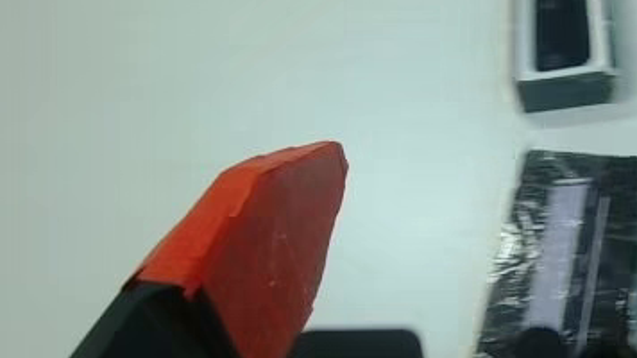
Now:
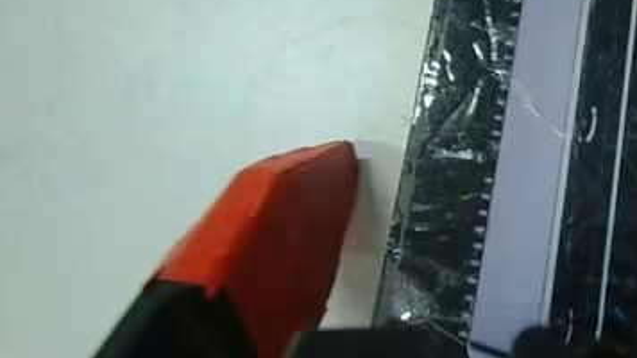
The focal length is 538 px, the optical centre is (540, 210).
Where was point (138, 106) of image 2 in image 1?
[344, 289]
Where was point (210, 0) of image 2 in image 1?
[385, 230]
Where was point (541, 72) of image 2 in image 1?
[551, 271]
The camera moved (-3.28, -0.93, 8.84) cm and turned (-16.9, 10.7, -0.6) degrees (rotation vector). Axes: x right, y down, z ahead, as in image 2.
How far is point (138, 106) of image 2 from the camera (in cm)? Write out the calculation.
Same point in image 1: (344, 289)
Lens distortion: small
Corrected for the turn = (344, 289) rotated by (16.9, -10.7, 0.6) degrees = (219, 126)
Shift in x = 219 − 138 = 81 px
Pixels from centre = 219 − 540 = -321 px
Depth = (focal length × move right − pixels from centre × move ahead) / shift = (538 × (-3.28) − (-321) × 8.84) / 81 = (-1764.64 − (-2837.64)) / 81 = 1073 / 81 = 13.2 cm
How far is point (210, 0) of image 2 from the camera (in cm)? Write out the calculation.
Same point in image 1: (385, 230)
Lens distortion: small
Corrected for the turn = (385, 230) rotated by (16.9, -10.7, 0.6) degrees = (261, 60)
Shift in y = 60 − 0 = 60 px
Pixels from centre = 60 − 210 = -150 px
Depth = (focal length × move down − pixels from centre × move ahead) / shift = (538 × (-0.93) − (-150) × 8.84) / 60 = (-500.34 − (-1326)) / 60 = 825.66 / 60 = 13.8 cm
